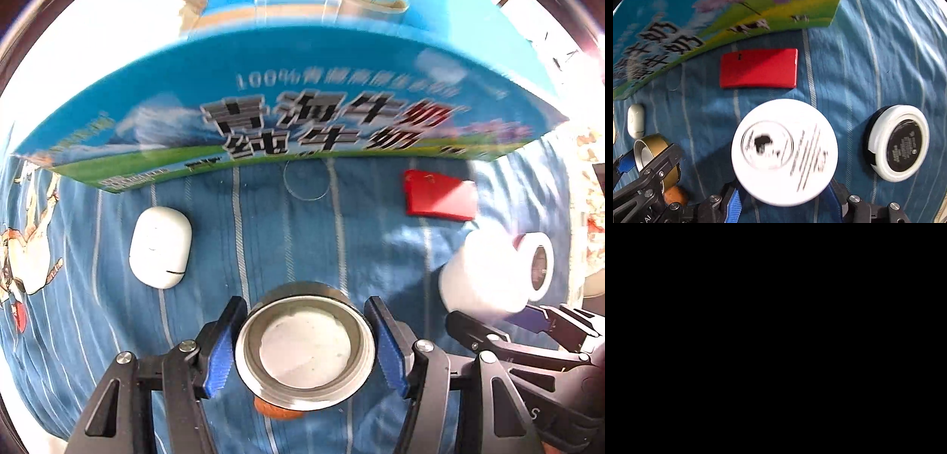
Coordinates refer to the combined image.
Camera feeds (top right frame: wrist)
[INFO] the white cream jar seen at (785,151) real width: 61 mm.
[INFO] less depth (the white cream jar seen at (785,151) vs the white-rimmed black compact seen at (900,145)): The white cream jar.
[INFO] the red flat case seen at (759,68) distance to camera: 123 mm.
